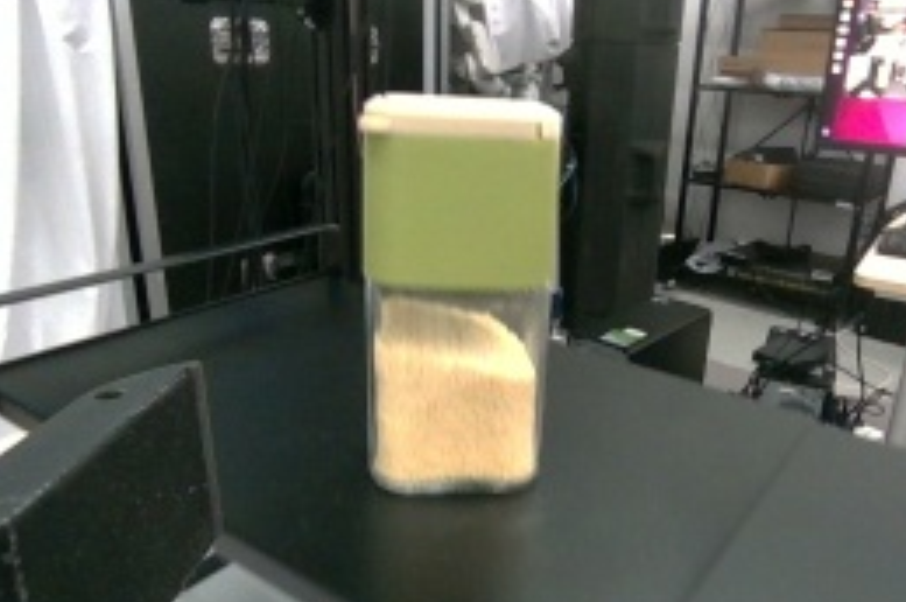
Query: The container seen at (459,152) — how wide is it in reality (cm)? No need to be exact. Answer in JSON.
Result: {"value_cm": 6}
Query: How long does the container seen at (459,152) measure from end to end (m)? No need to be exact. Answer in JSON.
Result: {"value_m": 0.13}
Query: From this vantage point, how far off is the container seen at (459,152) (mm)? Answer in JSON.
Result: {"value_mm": 217}
